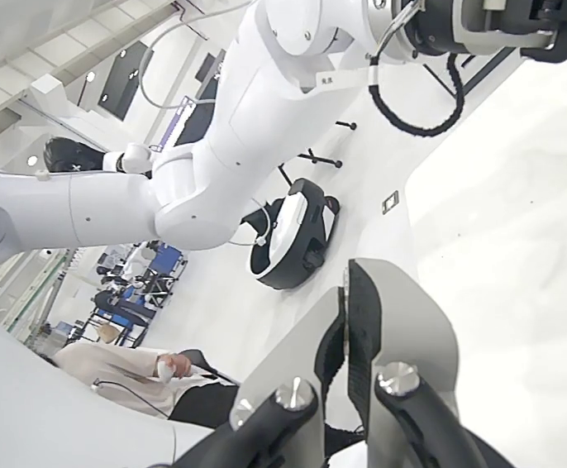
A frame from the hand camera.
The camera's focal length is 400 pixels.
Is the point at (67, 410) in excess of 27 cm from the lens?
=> Yes
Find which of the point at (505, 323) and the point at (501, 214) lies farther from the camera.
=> The point at (501, 214)
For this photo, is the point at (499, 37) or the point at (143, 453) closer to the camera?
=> The point at (499, 37)
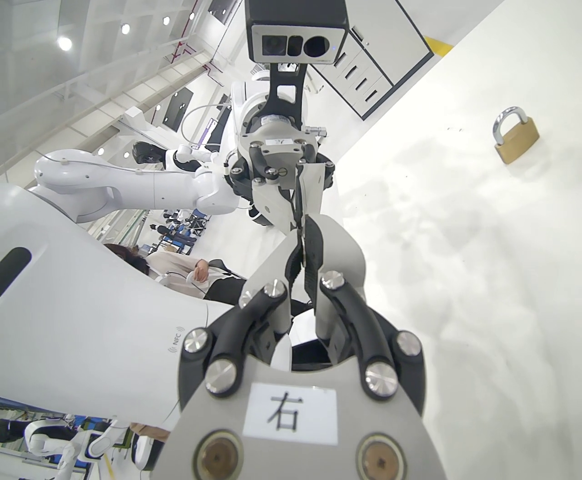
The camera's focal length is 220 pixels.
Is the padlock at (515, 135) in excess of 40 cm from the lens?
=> No
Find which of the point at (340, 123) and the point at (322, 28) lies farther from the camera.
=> The point at (340, 123)
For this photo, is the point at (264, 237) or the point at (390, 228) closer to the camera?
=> The point at (390, 228)
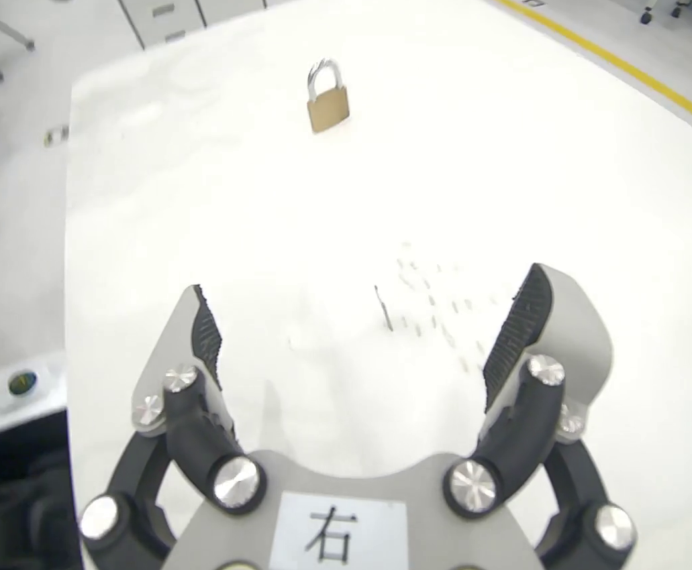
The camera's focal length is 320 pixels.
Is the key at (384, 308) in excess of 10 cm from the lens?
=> Yes
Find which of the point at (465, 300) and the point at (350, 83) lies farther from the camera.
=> The point at (350, 83)
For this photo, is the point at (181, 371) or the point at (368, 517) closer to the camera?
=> The point at (368, 517)
